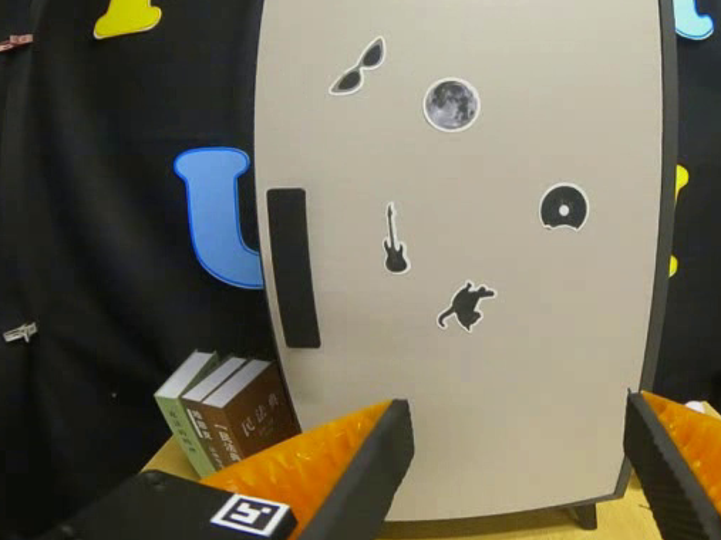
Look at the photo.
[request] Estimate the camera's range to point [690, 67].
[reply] 829 millimetres.
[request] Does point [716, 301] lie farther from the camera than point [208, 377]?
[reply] Yes.
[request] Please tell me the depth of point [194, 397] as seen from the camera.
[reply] 604 millimetres.
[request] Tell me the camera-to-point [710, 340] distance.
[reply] 1040 millimetres.
